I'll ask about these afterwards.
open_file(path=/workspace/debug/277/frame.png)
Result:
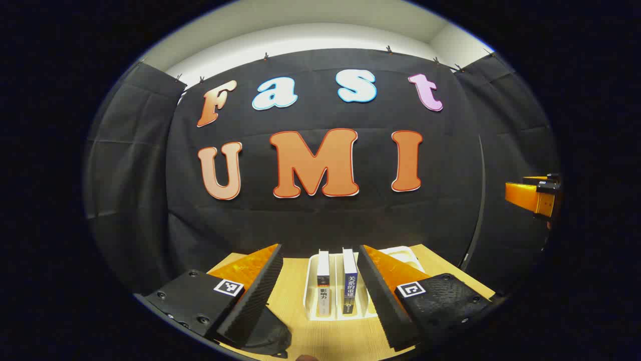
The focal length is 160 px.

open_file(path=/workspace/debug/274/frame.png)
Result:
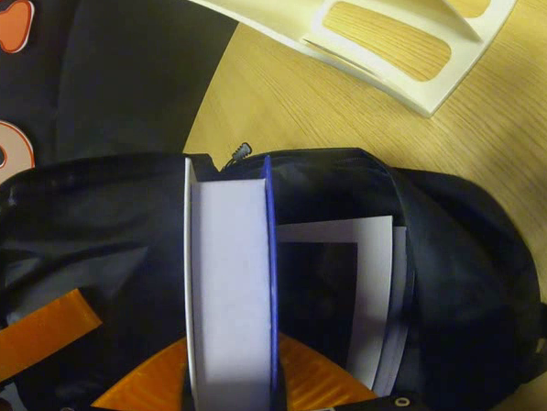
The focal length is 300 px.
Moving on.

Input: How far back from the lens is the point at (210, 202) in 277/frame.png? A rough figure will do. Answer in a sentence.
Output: It's about 73cm away.
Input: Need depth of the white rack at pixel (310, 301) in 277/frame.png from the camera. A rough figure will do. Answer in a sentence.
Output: The camera is 36cm from the white rack at pixel (310, 301) in 277/frame.png.
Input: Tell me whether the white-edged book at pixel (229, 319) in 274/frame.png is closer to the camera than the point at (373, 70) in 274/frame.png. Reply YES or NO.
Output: YES
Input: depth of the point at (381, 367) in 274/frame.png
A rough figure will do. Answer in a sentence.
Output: I'd estimate 18cm.
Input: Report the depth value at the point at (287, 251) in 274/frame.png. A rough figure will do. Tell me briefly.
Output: Approximately 27cm.
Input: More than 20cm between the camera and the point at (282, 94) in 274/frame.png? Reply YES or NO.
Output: YES
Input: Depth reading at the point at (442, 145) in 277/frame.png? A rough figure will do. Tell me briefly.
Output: Roughly 58cm.
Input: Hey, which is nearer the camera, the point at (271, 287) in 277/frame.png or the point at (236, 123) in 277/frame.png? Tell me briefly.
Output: The point at (271, 287) in 277/frame.png.
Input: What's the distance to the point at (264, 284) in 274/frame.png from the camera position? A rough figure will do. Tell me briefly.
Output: Depth: 11cm.
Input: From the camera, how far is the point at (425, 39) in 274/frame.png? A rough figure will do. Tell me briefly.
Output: Looks like 18cm.
